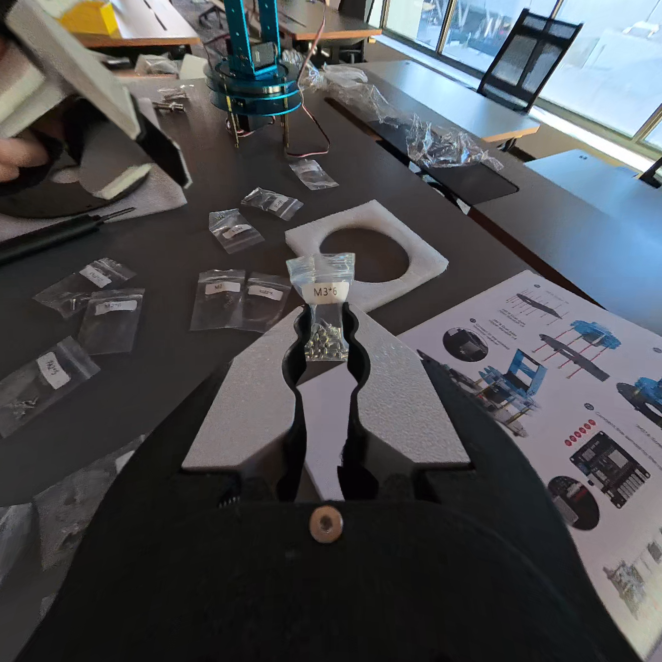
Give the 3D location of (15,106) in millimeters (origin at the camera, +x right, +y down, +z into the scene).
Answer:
(-143, -102, 126)

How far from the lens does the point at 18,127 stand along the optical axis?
130 mm

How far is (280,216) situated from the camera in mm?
309

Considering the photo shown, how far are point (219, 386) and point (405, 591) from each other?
0.218 feet

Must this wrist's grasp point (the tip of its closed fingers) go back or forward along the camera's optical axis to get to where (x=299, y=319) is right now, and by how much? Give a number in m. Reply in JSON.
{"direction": "back", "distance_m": 0.034}

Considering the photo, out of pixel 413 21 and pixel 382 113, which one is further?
pixel 413 21

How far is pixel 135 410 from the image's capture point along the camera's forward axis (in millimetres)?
184

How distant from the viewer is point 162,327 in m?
0.221

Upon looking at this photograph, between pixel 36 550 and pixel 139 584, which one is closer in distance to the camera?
pixel 139 584

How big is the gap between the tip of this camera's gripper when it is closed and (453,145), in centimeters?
43.0

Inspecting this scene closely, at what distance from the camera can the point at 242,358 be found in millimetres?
97

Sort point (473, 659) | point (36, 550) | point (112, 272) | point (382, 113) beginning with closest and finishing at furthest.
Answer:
point (473, 659), point (36, 550), point (112, 272), point (382, 113)

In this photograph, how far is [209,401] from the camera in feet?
0.263

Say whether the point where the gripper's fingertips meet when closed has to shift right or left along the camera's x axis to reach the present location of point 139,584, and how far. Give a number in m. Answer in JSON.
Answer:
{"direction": "left", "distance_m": 0.028}

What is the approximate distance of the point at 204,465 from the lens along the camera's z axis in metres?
0.064

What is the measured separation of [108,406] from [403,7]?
215.12 inches

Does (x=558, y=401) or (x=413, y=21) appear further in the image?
(x=413, y=21)

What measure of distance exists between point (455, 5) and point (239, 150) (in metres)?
4.489

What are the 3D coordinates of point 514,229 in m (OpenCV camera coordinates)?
(0.215, -0.119, 0.325)

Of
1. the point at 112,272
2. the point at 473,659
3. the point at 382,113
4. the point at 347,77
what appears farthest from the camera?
the point at 347,77

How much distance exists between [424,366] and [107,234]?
1.084ft

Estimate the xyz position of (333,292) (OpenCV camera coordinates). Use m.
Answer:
(0.001, -0.018, 0.134)

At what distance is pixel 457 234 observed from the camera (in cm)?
31.4

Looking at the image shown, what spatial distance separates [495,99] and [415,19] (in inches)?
105.63

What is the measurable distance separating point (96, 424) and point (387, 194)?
0.363m

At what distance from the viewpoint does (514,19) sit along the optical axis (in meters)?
2.675

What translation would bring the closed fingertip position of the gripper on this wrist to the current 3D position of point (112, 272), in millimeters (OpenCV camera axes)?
(-193, -39, 94)
